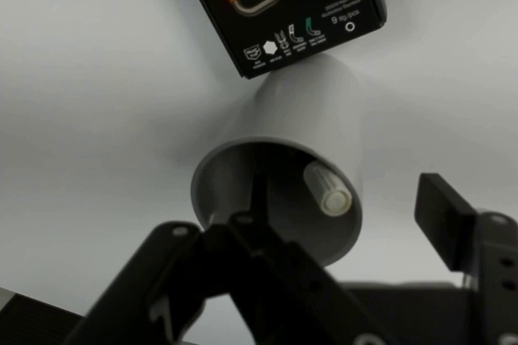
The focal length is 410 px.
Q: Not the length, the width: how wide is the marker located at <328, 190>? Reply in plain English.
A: The marker located at <328, 190> measures 1.3 cm across.
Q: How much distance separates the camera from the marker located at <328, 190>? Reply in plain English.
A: From the viewpoint of this photo, the marker located at <328, 190> is 16.6 cm away.
